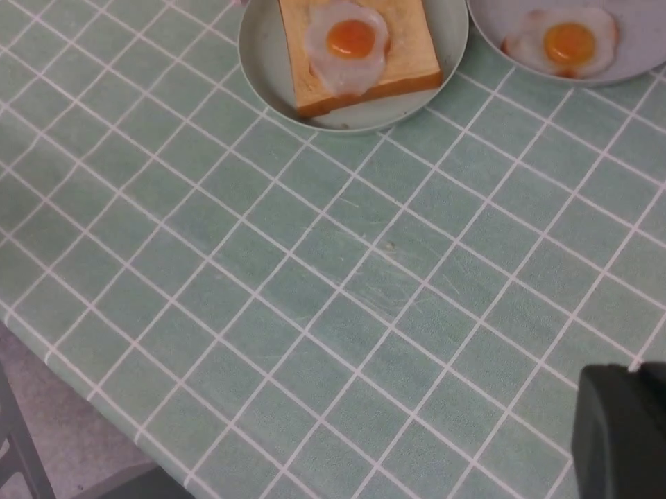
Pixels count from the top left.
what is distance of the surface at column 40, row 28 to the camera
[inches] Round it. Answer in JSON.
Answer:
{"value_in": 25}
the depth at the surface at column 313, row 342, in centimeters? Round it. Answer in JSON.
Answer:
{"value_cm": 46}
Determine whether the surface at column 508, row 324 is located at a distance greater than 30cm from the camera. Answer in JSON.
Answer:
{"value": true}
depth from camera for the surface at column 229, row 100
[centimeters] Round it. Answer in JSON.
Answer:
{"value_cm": 56}
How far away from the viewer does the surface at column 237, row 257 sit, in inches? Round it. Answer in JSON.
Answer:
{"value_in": 20}
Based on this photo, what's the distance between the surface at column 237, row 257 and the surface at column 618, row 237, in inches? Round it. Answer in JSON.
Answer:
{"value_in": 11}
